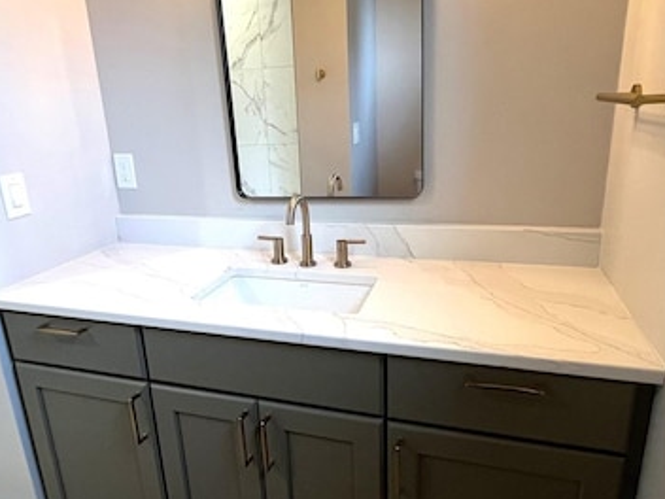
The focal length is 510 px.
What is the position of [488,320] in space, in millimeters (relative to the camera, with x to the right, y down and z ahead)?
(339, 154, 1138)

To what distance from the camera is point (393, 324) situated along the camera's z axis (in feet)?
3.71

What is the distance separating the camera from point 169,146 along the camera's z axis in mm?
1707

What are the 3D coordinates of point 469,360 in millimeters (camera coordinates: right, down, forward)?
(267, 216, 1021)

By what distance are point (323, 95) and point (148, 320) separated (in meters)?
0.82

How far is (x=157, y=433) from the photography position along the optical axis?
4.42 ft

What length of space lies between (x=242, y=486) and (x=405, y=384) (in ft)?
1.78

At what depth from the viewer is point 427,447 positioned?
1111 mm

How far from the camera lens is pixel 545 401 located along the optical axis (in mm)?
1012

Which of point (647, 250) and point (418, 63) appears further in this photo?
point (418, 63)

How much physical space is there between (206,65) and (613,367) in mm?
1366

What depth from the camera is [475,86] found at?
1398mm

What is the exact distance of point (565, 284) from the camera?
133 centimetres

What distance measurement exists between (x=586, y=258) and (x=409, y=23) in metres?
0.81

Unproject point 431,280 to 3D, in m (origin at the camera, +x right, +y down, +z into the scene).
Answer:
(0.26, 0.08, 1.40)

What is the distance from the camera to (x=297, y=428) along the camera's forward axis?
120cm

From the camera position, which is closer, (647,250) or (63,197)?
(647,250)

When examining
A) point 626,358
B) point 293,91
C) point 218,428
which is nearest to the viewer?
point 626,358

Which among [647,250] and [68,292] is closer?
[647,250]

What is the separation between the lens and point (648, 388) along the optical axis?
0.97 m

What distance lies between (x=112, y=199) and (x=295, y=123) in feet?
2.47

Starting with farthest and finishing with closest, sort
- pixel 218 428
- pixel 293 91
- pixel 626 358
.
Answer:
pixel 293 91, pixel 218 428, pixel 626 358

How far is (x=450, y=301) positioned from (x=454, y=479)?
391mm
